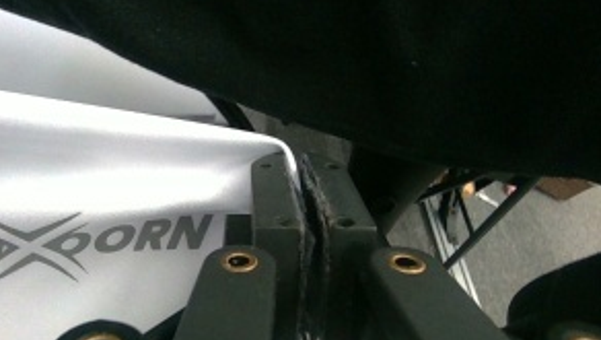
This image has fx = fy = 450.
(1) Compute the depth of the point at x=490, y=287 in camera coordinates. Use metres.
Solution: 1.27
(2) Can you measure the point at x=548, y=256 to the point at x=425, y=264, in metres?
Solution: 1.62
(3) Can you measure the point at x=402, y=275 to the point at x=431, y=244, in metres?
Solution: 1.20
